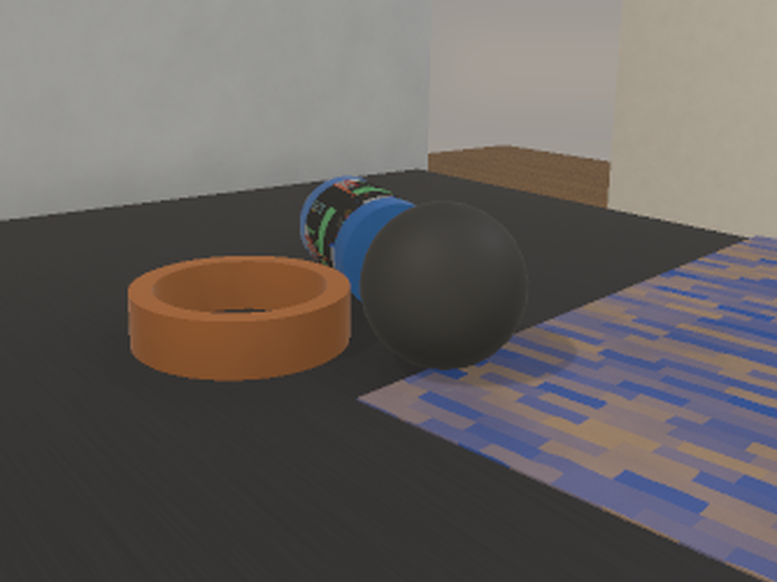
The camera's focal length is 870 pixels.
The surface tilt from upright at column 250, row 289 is 0 degrees.
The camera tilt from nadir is 72 degrees.
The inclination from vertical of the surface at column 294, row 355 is 0 degrees.
